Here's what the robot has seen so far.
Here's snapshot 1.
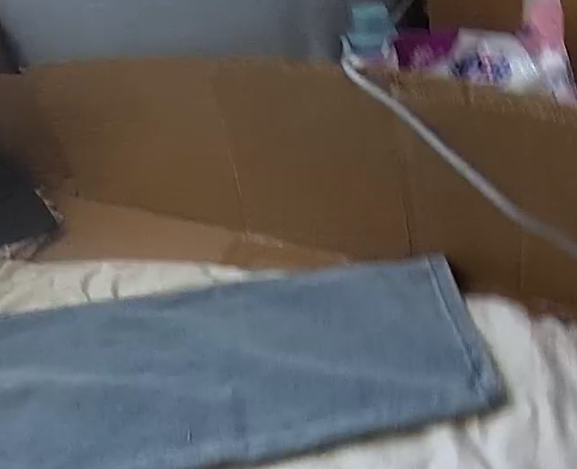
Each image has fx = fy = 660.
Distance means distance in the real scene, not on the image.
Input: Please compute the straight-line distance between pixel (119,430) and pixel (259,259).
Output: 11.3 inches
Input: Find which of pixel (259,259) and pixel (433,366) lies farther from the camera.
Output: pixel (259,259)
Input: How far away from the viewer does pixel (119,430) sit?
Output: 23.2 inches
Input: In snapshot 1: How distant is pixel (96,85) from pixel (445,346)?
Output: 21.1 inches
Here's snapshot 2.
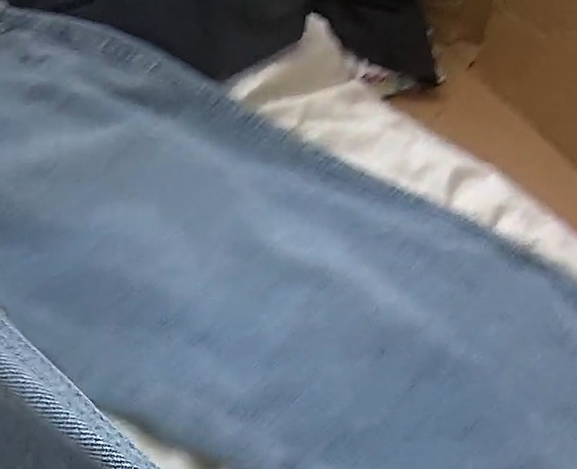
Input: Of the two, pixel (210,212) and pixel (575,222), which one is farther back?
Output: pixel (575,222)
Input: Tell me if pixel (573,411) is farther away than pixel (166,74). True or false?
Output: false
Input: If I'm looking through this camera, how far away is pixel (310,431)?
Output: 13.1 inches
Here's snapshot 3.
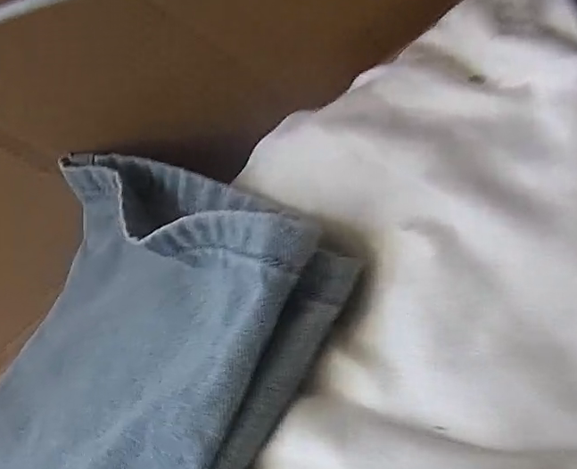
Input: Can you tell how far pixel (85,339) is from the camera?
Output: 13.4 inches
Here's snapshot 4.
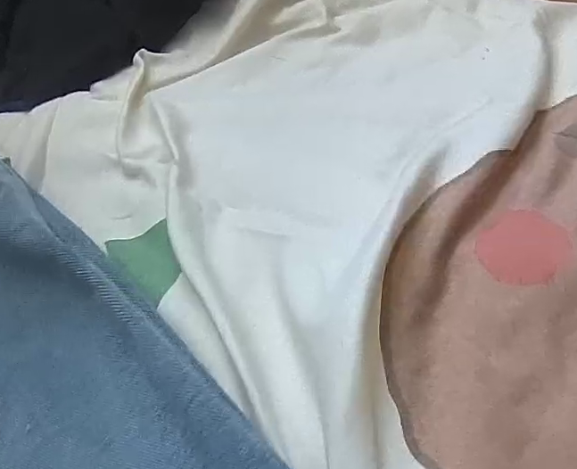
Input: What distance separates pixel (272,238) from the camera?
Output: 10.8 inches
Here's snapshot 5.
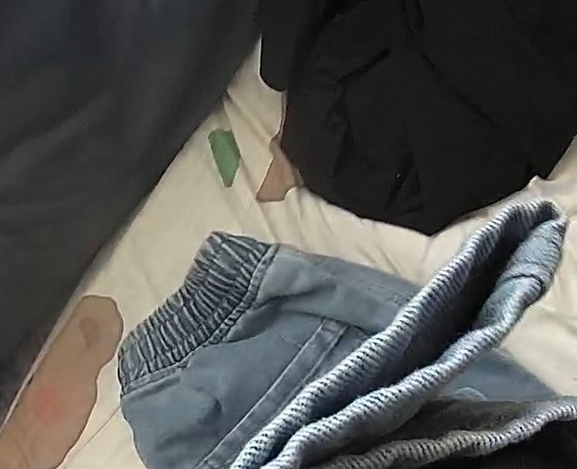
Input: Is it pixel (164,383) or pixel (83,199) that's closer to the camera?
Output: pixel (164,383)
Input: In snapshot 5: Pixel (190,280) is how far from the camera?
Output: 18.8 inches
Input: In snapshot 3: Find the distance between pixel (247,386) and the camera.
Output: 9.0 inches
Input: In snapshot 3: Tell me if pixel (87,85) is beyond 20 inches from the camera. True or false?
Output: false
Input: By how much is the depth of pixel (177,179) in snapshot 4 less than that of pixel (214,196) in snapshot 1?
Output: 20.8 inches
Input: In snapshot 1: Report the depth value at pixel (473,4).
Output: 33.2 inches
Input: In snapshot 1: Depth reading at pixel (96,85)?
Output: 32.3 inches
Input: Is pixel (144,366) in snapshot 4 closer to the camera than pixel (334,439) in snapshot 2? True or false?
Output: true
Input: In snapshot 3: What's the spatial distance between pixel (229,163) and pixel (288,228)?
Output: 5.3 inches
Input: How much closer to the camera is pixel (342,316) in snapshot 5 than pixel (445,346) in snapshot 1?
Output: 7.0 inches
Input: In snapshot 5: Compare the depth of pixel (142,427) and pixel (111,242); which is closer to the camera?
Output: pixel (142,427)
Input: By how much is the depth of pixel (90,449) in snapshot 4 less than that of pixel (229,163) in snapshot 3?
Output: 5.6 inches
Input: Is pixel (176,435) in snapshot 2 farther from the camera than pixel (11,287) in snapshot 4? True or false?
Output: true
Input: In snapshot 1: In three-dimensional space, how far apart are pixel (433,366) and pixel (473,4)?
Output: 20.3 inches
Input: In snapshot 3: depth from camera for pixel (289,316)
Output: 9.1 inches
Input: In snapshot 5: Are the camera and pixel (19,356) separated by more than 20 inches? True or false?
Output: true
